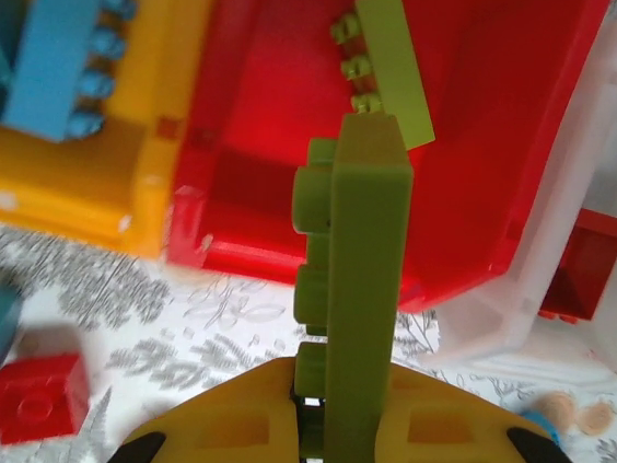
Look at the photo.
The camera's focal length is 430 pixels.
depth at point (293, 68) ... 19.4 centimeters.
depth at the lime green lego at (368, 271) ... 5.8 centimeters.
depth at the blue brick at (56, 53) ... 15.0 centimeters.
